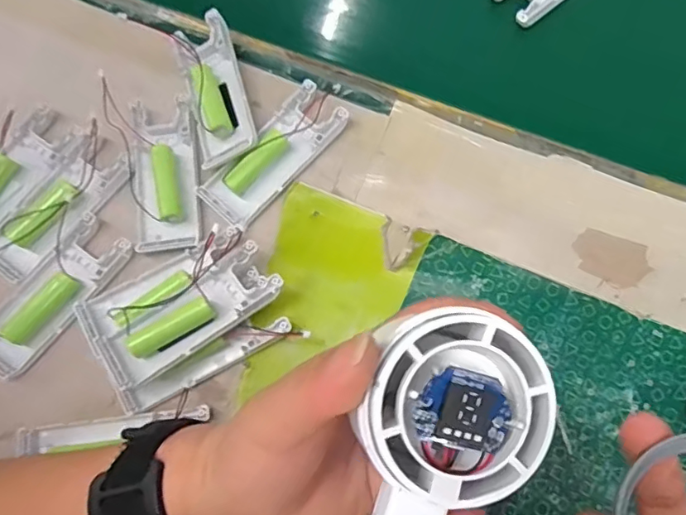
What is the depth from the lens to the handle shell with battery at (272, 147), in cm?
35.0
